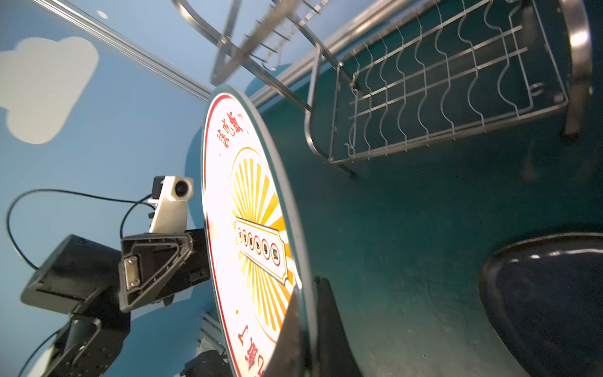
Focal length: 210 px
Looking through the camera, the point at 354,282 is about 39cm away.
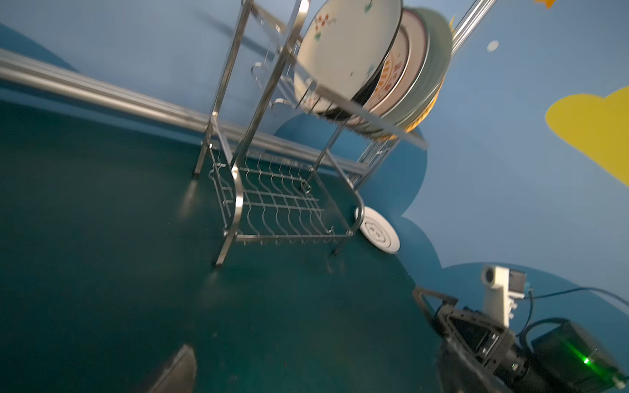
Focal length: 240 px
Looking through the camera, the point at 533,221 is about 61cm away.
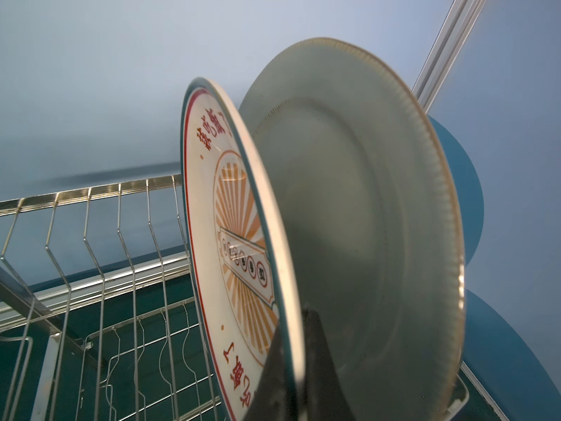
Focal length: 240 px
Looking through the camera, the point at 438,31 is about 39cm away.
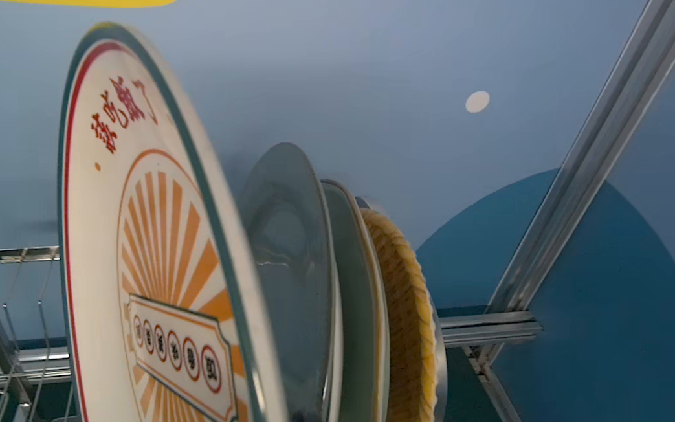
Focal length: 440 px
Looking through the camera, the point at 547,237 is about 65cm away.
